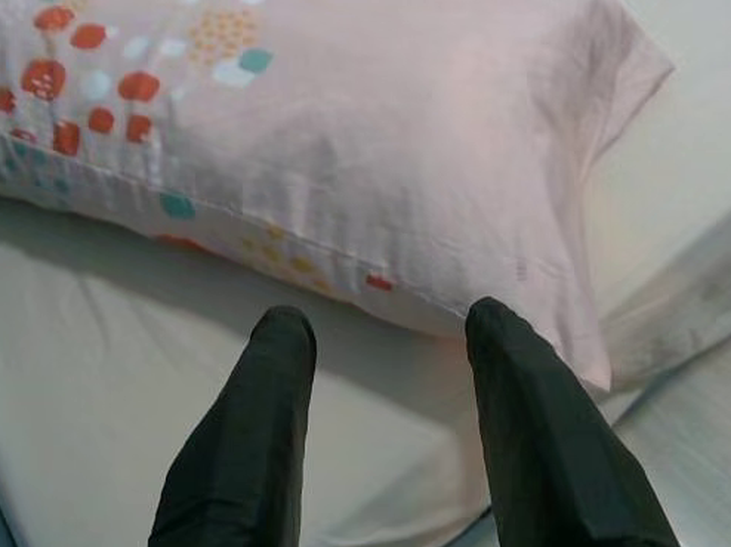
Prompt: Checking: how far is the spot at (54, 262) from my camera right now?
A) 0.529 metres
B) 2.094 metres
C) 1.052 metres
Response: A)

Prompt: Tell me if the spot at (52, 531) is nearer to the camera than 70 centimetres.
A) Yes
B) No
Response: A)

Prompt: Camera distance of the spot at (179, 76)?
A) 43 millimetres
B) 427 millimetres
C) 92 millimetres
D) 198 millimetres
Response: B)

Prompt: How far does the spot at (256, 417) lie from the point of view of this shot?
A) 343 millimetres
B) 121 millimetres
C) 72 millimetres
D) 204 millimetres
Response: C)

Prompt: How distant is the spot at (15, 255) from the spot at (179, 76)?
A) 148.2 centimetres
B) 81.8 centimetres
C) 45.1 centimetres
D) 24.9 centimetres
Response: D)

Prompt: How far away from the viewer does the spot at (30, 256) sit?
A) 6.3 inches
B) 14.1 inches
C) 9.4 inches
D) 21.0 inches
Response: D)

